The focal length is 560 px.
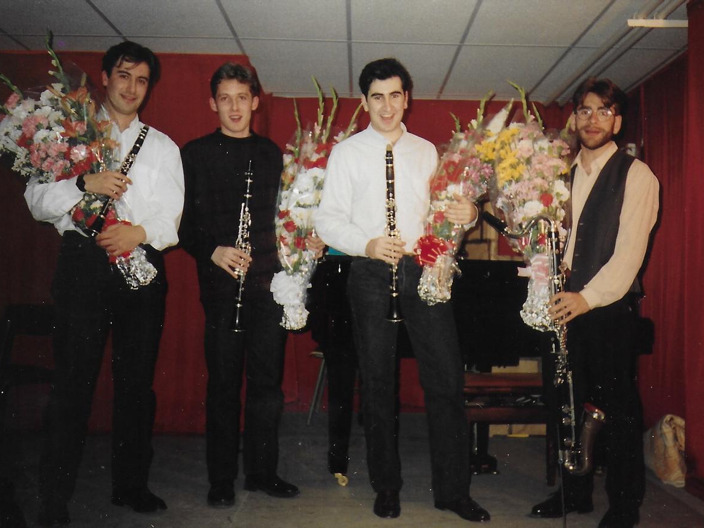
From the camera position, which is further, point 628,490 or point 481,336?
point 481,336

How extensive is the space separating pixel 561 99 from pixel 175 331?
3.97m

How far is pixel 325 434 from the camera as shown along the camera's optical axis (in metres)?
4.16

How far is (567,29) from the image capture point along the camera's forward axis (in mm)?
3747

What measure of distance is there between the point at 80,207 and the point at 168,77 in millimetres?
2145

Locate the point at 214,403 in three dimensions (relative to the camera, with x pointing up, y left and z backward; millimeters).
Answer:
(-635, 628, -2568)

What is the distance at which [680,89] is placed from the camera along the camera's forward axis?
13.5ft

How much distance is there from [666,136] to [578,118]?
2.18 m

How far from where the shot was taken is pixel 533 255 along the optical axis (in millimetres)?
2421

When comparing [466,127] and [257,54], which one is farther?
[466,127]

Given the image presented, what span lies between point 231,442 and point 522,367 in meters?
2.59

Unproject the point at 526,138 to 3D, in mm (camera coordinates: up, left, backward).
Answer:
(536, -740, -2401)

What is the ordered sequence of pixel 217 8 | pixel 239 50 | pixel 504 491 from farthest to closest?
pixel 239 50 > pixel 217 8 > pixel 504 491

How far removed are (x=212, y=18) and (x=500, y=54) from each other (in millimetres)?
2058

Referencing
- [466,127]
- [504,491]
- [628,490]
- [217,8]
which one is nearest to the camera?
[628,490]

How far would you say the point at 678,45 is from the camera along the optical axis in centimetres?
395

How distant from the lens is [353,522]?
2.41 m

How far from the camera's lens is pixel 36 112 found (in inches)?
91.4

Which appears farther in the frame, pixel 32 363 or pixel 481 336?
pixel 32 363

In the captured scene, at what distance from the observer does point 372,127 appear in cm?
251

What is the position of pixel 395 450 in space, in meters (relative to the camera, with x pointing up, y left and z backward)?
(-0.81, -0.19, -2.45)

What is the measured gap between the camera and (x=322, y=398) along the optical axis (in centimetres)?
509

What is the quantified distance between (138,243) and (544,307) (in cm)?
172
